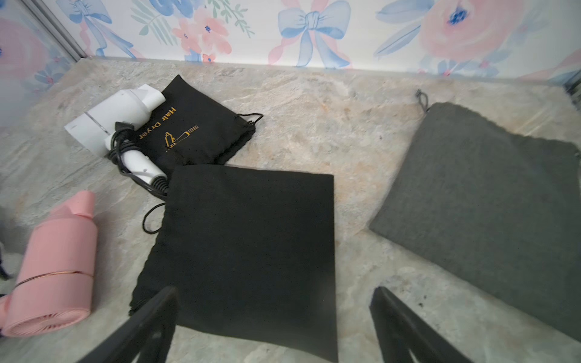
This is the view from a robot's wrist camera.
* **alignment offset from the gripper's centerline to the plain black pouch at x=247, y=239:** 45 millimeters left, 110 millimeters down
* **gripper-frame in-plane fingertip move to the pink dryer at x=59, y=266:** 274 millimeters left, 115 millimeters down
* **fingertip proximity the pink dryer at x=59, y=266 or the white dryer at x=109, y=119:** the pink dryer
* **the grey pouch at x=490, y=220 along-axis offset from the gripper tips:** 161 millimeters
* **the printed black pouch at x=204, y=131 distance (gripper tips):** 371 millimeters
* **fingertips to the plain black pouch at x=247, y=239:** 201 millimeters
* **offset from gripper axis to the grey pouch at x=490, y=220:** 282 millimeters right, 76 millimeters down
